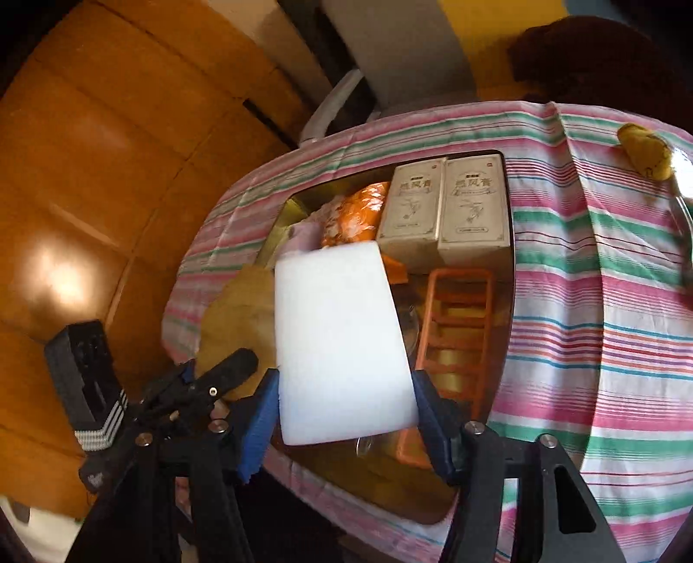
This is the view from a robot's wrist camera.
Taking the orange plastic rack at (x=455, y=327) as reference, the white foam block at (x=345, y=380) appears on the left side in the photo.
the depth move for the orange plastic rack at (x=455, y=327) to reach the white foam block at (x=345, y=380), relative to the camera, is closer
